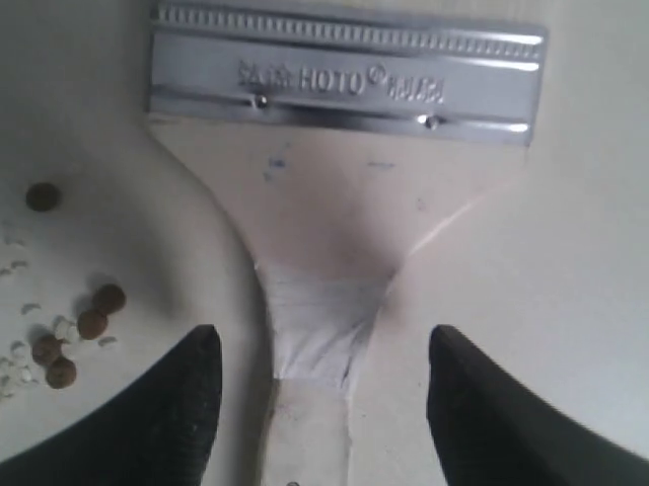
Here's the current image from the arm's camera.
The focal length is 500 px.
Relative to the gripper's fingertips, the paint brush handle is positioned 0.004m left, 0.030m down and 0.007m forward.
